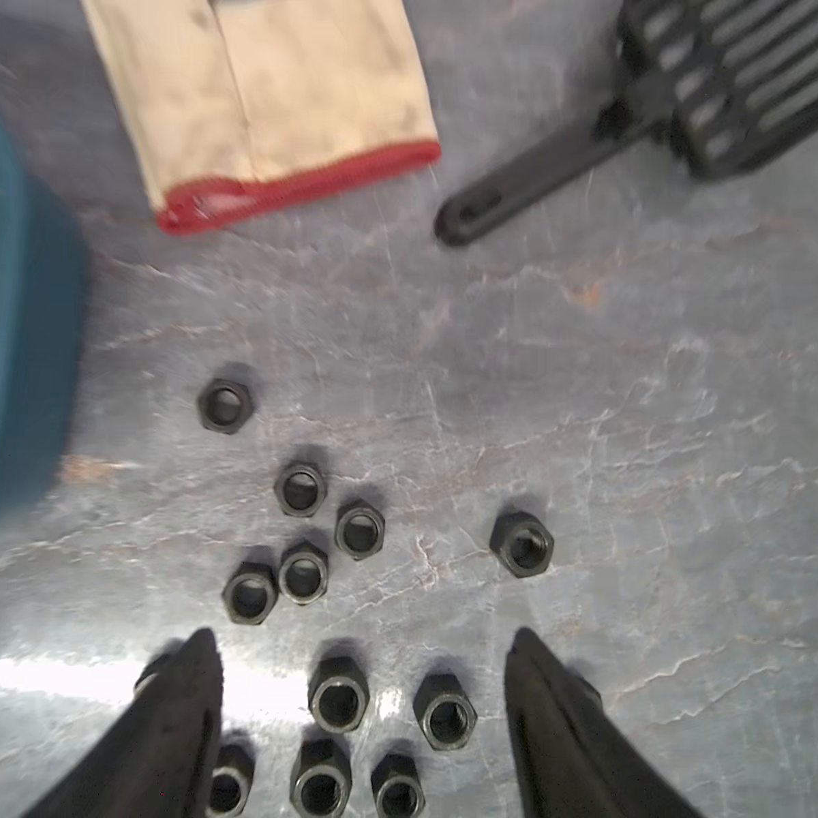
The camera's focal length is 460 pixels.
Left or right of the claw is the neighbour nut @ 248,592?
Left.
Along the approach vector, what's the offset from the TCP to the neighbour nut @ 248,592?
7.8 centimetres.
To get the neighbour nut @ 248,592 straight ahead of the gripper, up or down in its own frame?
Down.
